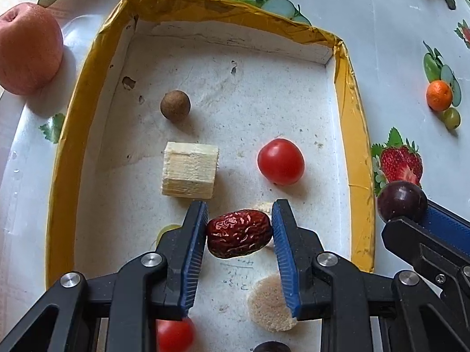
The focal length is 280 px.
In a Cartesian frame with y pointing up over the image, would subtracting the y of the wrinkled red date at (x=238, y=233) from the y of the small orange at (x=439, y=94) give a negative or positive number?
positive
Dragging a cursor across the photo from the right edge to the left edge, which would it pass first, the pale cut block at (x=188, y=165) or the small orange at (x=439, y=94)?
the small orange
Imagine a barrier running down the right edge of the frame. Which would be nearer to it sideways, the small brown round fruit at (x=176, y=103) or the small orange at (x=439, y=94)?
the small orange
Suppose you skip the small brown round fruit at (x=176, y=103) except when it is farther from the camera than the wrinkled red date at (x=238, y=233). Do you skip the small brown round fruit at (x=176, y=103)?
no
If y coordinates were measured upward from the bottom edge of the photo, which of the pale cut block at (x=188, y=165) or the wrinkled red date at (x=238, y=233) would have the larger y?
the pale cut block
